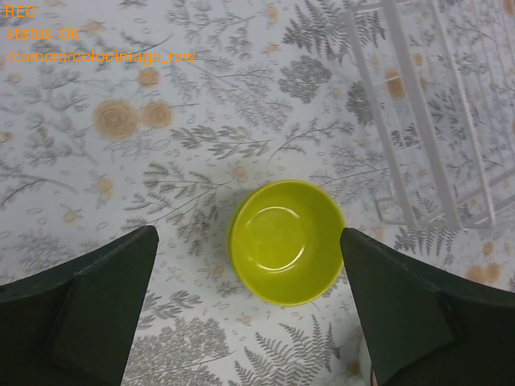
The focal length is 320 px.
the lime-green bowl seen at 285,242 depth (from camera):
12.9 in
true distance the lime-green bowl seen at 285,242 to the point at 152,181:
5.9 in
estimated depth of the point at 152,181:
12.6 in
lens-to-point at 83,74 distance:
11.8 in
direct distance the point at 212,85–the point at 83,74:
5.0 in
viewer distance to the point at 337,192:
15.4 in
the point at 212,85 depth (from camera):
13.5 in
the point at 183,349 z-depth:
12.8 in
